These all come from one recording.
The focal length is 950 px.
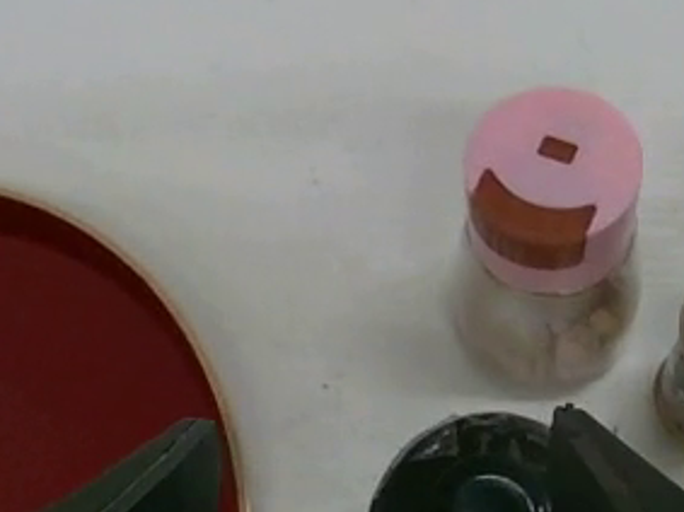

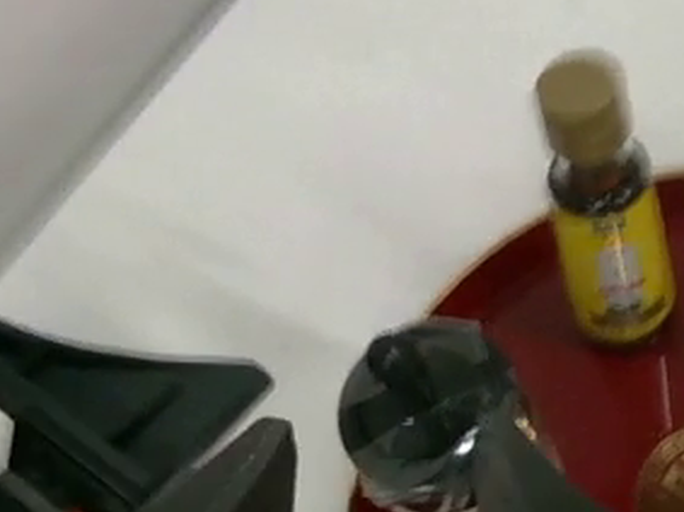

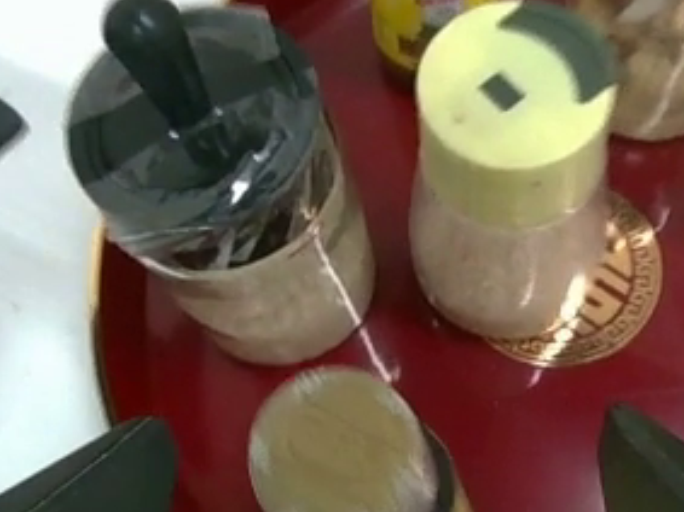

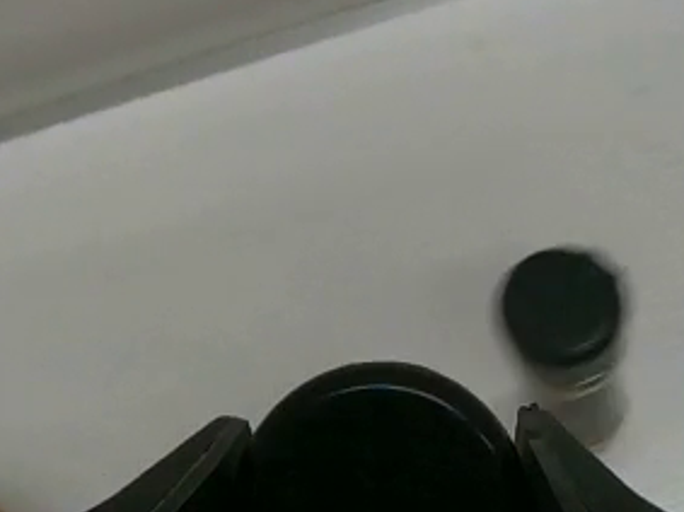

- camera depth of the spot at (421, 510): 12.5cm
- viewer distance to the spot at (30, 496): 42.6cm
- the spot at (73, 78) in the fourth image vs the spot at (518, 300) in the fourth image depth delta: 24.7cm
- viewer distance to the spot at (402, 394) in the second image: 29.6cm
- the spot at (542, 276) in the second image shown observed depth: 44.2cm
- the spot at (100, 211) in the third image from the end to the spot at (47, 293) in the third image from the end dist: 5.8cm
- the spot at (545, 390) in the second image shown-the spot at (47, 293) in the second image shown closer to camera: The spot at (545, 390) in the second image shown
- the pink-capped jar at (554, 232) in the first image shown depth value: 23.6cm
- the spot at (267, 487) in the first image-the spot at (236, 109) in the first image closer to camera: The spot at (267, 487) in the first image
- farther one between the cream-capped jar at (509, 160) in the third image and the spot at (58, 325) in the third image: The spot at (58, 325) in the third image
